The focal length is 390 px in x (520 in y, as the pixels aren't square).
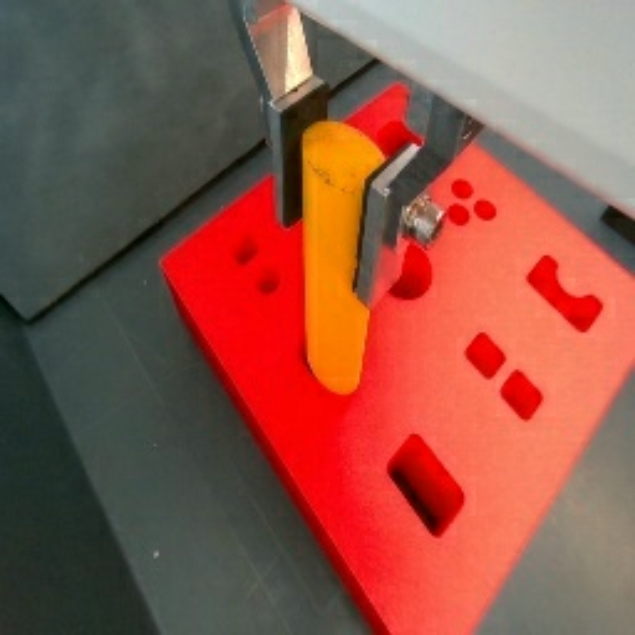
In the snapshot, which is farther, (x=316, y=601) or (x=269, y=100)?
(x=316, y=601)

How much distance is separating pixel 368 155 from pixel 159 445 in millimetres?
201

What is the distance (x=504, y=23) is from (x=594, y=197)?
0.37 meters

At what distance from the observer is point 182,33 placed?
315 millimetres

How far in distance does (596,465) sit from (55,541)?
32.0 cm

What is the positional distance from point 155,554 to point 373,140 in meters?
0.26

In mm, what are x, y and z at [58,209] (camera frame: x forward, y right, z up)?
(286, -187, 62)

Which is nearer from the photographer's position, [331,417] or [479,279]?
[331,417]

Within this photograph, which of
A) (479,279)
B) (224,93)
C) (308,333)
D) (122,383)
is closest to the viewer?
(308,333)

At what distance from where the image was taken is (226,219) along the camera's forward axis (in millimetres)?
268

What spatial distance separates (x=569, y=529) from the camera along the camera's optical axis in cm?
23.7

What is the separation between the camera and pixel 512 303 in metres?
0.24

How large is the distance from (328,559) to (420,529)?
0.07 meters

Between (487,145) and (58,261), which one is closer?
(58,261)

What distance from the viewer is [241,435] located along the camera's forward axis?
0.26 metres

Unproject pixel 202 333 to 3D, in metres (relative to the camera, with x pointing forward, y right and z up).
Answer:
(0.235, -0.065, -0.006)

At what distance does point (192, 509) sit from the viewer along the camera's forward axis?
0.785 ft

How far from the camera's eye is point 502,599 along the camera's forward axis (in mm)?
221

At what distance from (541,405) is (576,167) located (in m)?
0.18

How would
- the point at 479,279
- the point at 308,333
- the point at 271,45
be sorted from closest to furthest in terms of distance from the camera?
the point at 271,45
the point at 308,333
the point at 479,279

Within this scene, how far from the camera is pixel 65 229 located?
0.29 m

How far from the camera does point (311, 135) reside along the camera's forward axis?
13.6 cm

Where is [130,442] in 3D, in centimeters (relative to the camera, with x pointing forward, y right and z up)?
(25.5, -11.9, -6.1)
